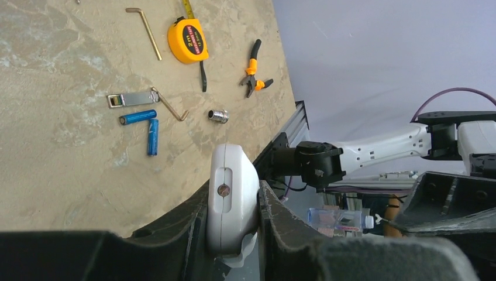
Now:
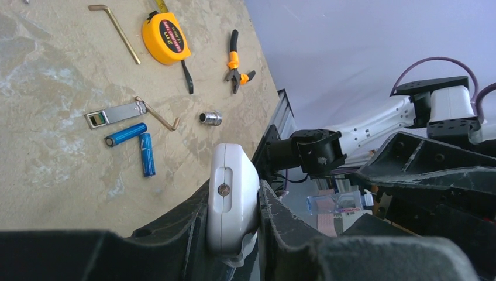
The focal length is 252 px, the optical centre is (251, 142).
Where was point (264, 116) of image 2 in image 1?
[275, 123]
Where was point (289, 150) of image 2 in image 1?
[292, 158]
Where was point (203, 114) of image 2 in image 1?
[211, 111]
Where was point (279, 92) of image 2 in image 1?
[297, 102]
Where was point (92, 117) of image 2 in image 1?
[112, 98]
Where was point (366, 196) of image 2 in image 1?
[367, 218]
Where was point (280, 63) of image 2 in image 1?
[302, 75]
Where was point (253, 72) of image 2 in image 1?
[271, 80]
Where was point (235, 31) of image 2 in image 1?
[258, 40]
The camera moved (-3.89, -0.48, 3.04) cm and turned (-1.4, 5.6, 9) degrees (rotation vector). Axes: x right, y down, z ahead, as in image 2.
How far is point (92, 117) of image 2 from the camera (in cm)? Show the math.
Same point in image 1: (112, 98)
Lens distortion: small
With the camera's turn undone = (112, 98) rotated by (1.4, -5.6, -9) degrees = (71, 114)
Parallax in x = 71 - 92 = -21 px
Pixels from centre = 71 - 251 = -180 px
Depth = (focal length * move right - pixels from centre * move ahead) / parallax = (252 * (-3.89) - (-180) * 3.04) / (-21) = (-980.28 - (-547.2)) / (-21) = -433.08 / (-21) = 20.6 cm
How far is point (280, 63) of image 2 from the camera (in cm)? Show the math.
Same point in image 1: (302, 75)
Lens distortion: small
With the camera's turn undone = (302, 75) rotated by (1.4, -5.6, -9) degrees = (266, 64)
Parallax in x = 266 - 280 = -14 px
Pixels from centre = 266 - 251 = 15 px
Depth = (focal length * move right - pixels from centre * move ahead) / parallax = (252 * (-3.89) - 15 * 3.04) / (-14) = (-980.28 - 45.6) / (-14) = -1025.88 / (-14) = 73.3 cm
